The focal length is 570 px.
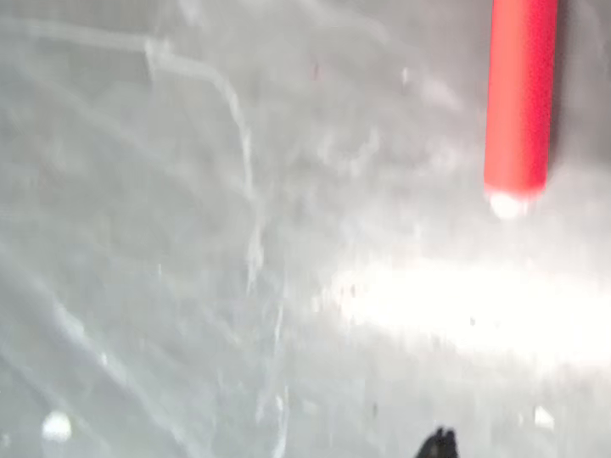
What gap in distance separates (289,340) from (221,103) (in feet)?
0.23

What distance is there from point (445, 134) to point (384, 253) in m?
0.04

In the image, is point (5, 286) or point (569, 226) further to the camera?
point (5, 286)

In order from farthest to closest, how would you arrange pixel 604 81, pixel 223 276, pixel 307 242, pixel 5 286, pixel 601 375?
pixel 5 286, pixel 223 276, pixel 307 242, pixel 601 375, pixel 604 81

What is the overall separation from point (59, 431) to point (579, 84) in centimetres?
22.0

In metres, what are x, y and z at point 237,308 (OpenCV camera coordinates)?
(-0.018, 0.022, 0.204)

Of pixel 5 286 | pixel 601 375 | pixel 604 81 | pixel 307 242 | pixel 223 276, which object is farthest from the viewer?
pixel 5 286

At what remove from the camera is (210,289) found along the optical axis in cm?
20.7

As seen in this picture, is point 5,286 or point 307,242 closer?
point 307,242

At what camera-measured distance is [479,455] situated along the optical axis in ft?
0.58

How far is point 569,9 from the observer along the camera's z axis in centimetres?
12.0

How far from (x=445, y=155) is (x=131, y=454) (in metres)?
0.16

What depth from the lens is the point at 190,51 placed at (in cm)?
18.2

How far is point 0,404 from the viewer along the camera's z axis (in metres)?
0.27

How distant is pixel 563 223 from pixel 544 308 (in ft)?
0.08

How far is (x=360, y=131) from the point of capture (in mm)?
162

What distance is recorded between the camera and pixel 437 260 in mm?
162

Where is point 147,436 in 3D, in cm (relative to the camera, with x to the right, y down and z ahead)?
(-4.7, 6.4, 24.3)

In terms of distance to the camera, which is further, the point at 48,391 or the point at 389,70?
the point at 48,391

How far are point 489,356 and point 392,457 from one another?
0.05 m

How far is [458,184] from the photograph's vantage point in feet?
0.50

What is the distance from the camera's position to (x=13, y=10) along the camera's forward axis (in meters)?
0.21

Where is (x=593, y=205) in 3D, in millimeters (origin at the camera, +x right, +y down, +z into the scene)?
(71, -4, 133)
